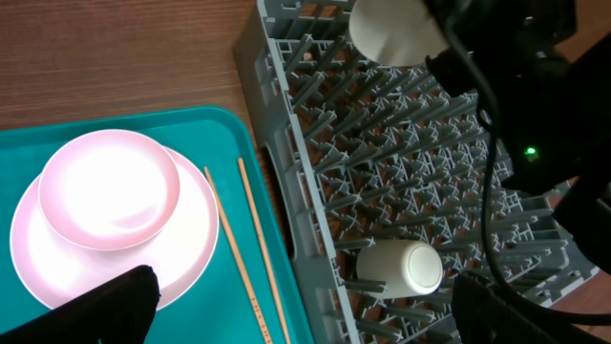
Query: If the image centre were the origin and the x-axis pointed right, would the pale pink plate at column 62, row 268's x value be positive or negative?
Result: negative
Query: Hit the pale pink round bowl at column 109, row 185 from its right side, as seen in the image: would it move toward the picture's middle?
Result: no
